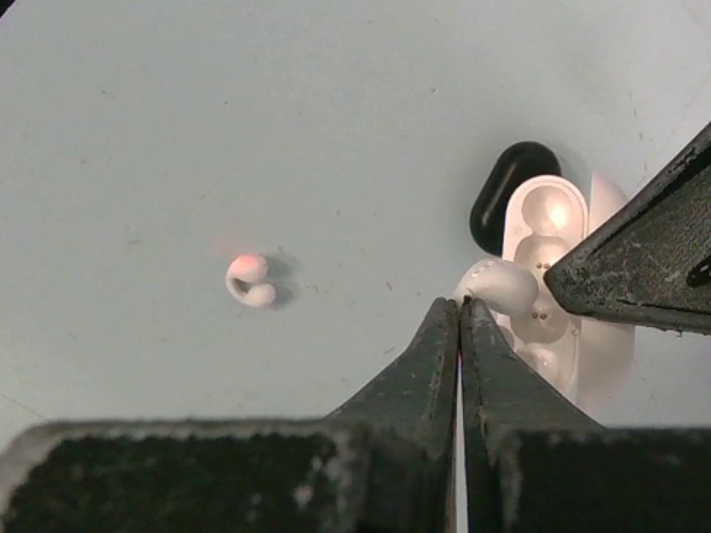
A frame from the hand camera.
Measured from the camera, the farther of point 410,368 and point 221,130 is point 221,130.
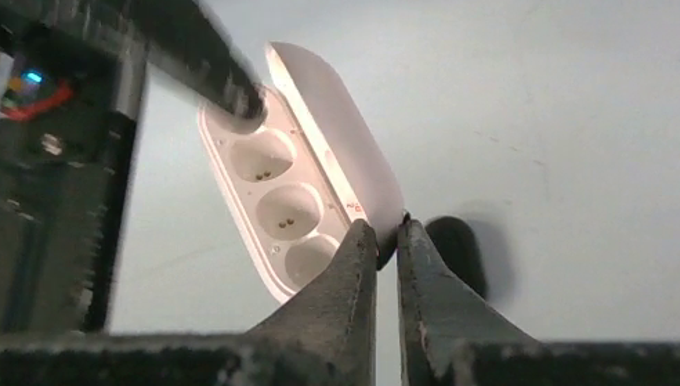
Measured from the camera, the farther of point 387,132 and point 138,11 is point 387,132.
